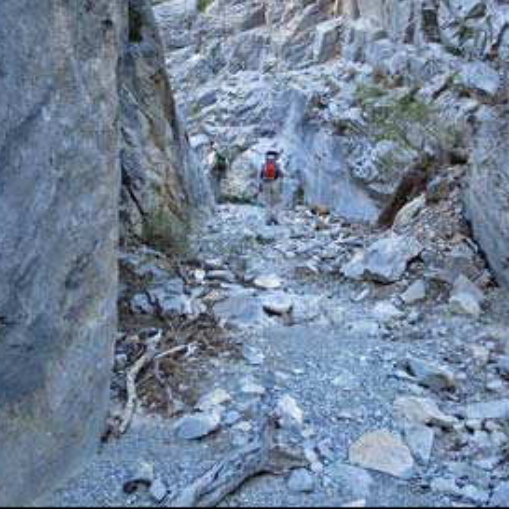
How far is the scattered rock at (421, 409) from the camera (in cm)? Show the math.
Edges: (394, 413), (456, 419)
Actual size ≈ 30.8 cm
Size in pixels = √((456 - 394)² + (419 - 413)²) = 62 px
Focal length ≈ 740 px
Distance from the camera = focal length × actual size / size in pixels = 740 × 30.8 / 62 = 367.6 cm
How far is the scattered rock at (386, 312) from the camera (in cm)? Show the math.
Edges: (371, 313), (403, 312)
Actual size ≈ 22.7 cm
Size in pixels = √((403 - 371)² + (313 - 312)²) = 32 px
Distance from the camera = focal length × actual size / size in pixels = 740 × 22.7 / 32 = 524.9 cm
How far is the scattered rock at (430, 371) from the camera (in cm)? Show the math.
Edges: (405, 364), (455, 385)
Actual size ≈ 29.4 cm
Size in pixels = √((455 - 405)² + (385 - 364)²) = 54 px
Distance from the camera = focal length × actual size / size in pixels = 740 × 29.4 / 54 = 402.9 cm
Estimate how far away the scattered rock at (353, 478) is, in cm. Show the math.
Edges: (326, 471), (371, 486)
Actual size ≈ 19.6 cm
Size in pixels = √((371 - 326)² + (486 - 471)²) = 47 px
Distance from the camera = focal length × actual size / size in pixels = 740 × 19.6 / 47 = 308.6 cm
